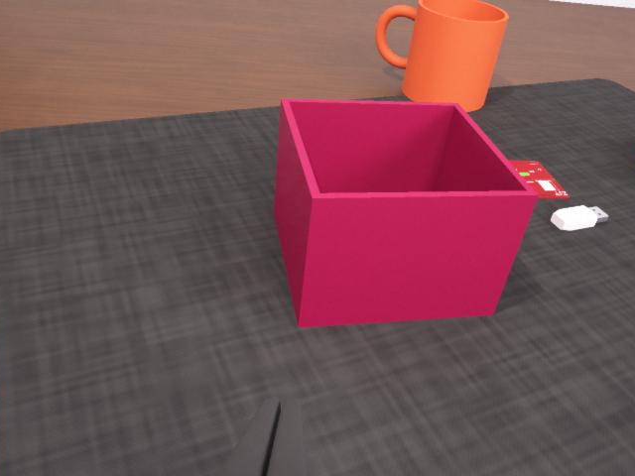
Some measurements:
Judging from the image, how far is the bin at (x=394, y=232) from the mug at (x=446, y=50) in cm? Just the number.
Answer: 28.8
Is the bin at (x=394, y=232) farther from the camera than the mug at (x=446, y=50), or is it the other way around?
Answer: mug
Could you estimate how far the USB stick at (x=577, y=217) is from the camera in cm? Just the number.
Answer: 37.5
